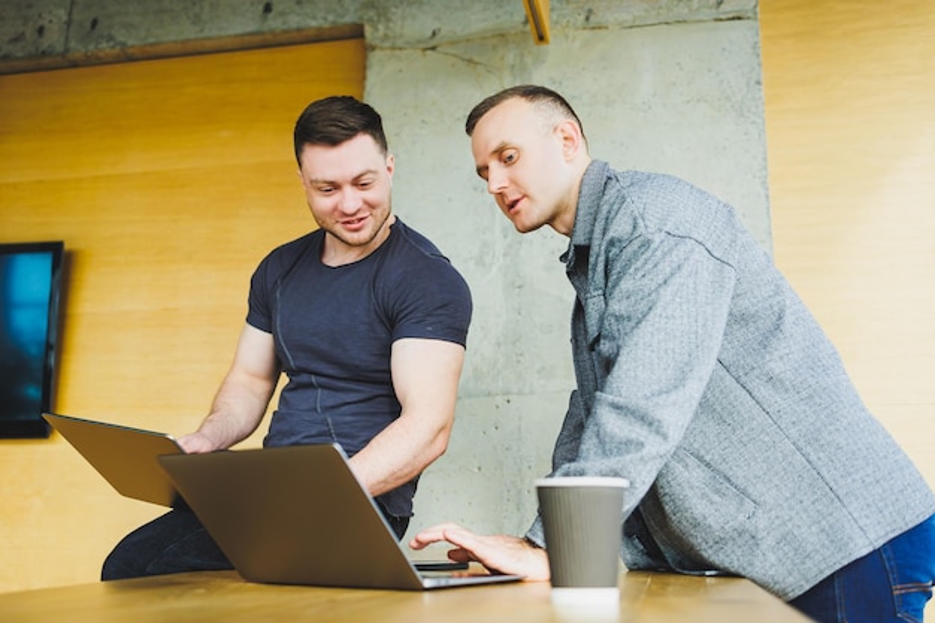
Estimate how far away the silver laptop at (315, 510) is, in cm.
94.7
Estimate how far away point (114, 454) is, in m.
1.420
